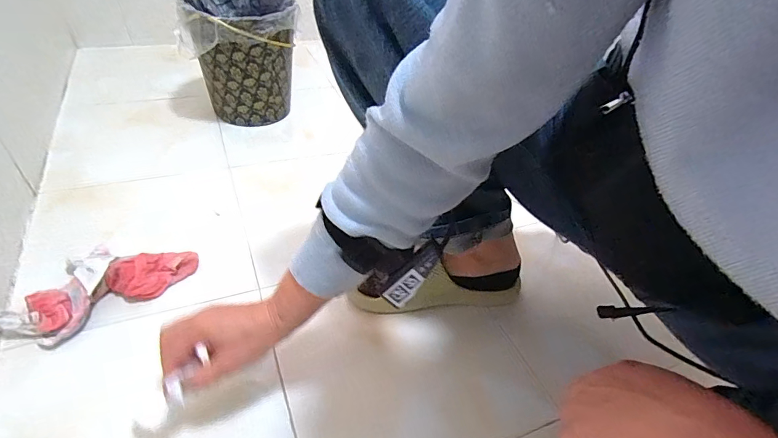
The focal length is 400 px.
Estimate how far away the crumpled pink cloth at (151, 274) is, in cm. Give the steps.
Edge pixels: (105, 272), (197, 269)
True size ≈ 12.4 cm
Size in the image = √((197 - 105)² + (272 - 269)²) = 92 px
Depth = focal length × true size / size in the image = 400 × 12.4 / 92 = 53.9 cm
